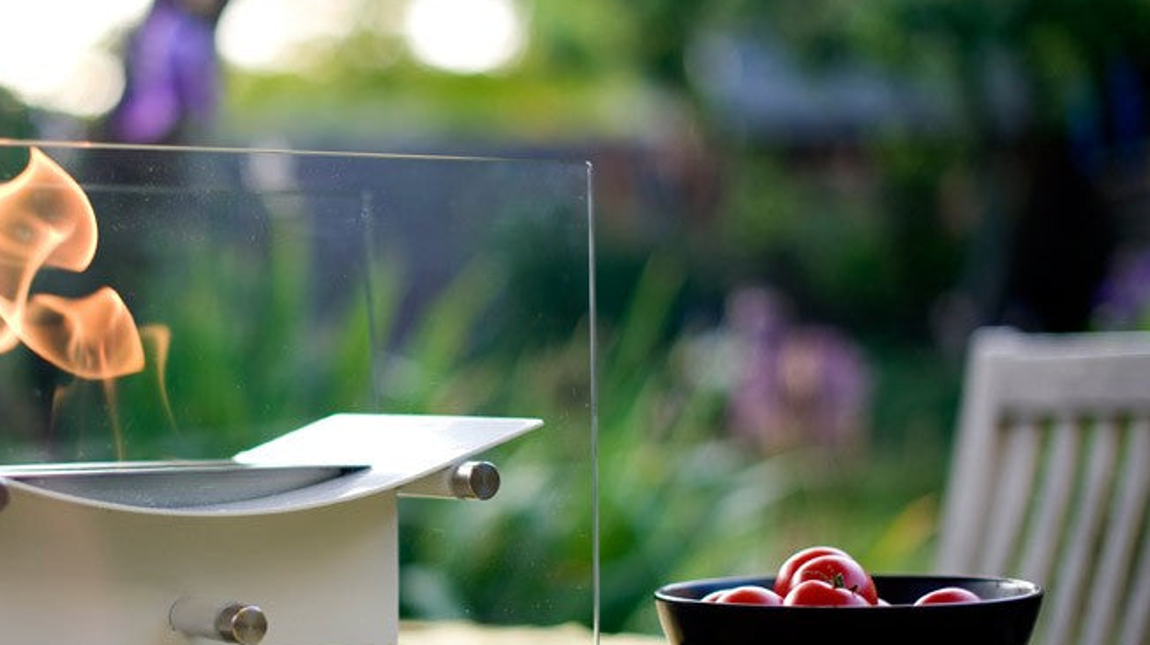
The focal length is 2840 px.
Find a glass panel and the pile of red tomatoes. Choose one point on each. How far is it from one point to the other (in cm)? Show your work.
Glass panel: pixel (171, 418), depth: about 124.9 cm
Pile of red tomatoes: pixel (828, 584), depth: about 120.8 cm
Offset across the image: about 28.9 cm
Depth offset = 124.9 - 120.8 = 4.1 cm
Distance = sqrt(offset across the image^2 + depth offset^2) = sqrt(28.9^2 + 4.1^2) = 29.2 cm
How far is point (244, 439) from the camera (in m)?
1.262
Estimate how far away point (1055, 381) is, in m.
1.701
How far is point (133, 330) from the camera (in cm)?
123.0
